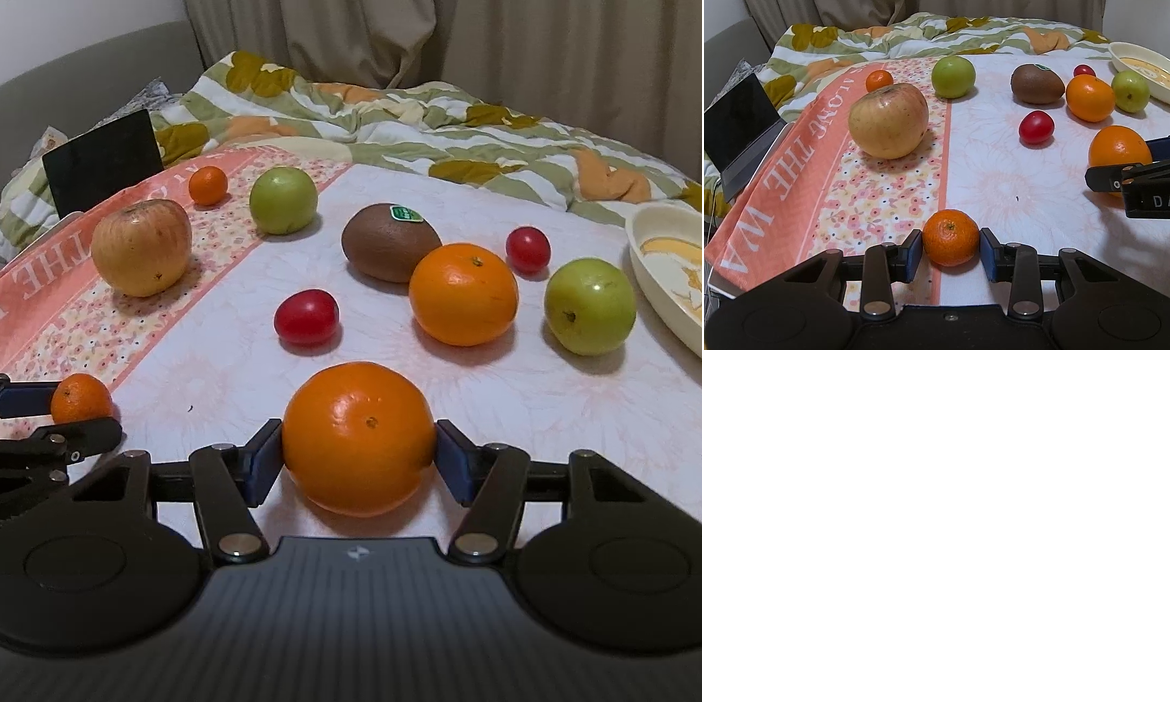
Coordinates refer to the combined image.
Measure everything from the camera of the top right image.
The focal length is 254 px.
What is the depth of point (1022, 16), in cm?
123.8
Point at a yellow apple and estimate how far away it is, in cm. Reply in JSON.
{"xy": [888, 121], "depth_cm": 18.7}
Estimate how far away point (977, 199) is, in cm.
19.1
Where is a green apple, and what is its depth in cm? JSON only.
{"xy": [953, 77], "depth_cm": 26.5}
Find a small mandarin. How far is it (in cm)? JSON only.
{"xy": [951, 237], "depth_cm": 13.8}
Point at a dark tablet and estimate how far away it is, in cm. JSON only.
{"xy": [736, 131], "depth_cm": 58.7}
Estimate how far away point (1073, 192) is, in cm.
18.6
